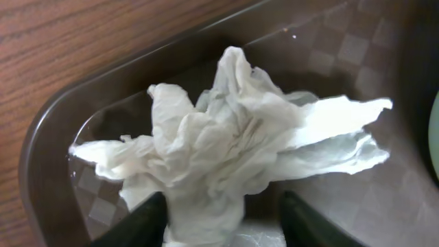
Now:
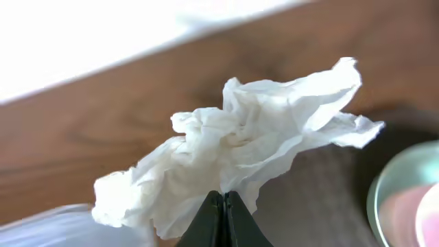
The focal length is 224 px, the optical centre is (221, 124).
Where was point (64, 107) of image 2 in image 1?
out of view
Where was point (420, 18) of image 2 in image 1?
out of view
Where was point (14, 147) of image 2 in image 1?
out of view
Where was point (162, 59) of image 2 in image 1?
out of view
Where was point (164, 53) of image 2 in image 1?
out of view
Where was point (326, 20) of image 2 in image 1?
out of view
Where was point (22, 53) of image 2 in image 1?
out of view
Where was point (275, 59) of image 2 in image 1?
out of view
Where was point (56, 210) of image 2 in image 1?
out of view
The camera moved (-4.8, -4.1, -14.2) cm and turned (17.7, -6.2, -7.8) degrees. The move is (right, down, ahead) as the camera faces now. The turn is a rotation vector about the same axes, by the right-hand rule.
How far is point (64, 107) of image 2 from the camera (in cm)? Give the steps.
Match in image 1: out of view, so can't triangulate
Depth ≈ 35.2 cm
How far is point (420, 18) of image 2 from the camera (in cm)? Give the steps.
Match in image 1: out of view, so can't triangulate
Depth ≈ 29.1 cm
